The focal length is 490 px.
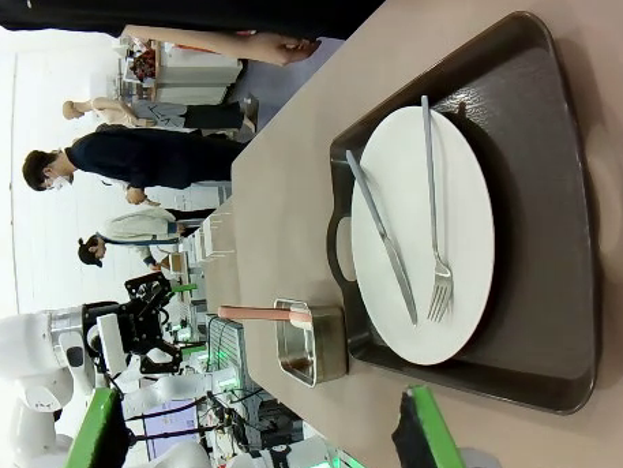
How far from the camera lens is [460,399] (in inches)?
18.19

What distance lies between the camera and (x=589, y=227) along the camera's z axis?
0.294 metres

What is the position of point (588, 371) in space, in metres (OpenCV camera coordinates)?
(0.200, 0.094, 0.307)

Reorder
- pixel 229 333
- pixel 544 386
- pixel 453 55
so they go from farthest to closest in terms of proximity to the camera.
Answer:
pixel 229 333 > pixel 453 55 > pixel 544 386

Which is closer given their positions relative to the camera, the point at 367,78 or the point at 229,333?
the point at 367,78

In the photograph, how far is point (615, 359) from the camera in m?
0.293

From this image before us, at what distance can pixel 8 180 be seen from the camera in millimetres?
3539

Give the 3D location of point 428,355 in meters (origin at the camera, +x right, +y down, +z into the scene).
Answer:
(0.119, 0.120, 0.479)

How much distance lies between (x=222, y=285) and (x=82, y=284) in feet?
6.340

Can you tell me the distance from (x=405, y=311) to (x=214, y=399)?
198.5cm

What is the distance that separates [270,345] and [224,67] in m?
3.356

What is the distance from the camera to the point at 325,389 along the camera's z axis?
0.799 metres

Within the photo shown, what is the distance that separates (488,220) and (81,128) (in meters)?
4.094

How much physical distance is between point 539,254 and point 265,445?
2082mm

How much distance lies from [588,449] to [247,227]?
100.0 cm

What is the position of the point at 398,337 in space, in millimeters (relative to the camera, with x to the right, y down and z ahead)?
(98, 114, 536)

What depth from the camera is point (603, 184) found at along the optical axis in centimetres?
30.2

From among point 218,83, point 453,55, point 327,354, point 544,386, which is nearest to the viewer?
point 544,386

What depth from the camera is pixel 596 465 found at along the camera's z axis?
29.8 centimetres

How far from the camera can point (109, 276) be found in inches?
150.93

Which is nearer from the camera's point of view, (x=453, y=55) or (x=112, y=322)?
(x=453, y=55)

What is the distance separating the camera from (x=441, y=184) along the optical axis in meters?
0.453

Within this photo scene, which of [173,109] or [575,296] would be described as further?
[173,109]
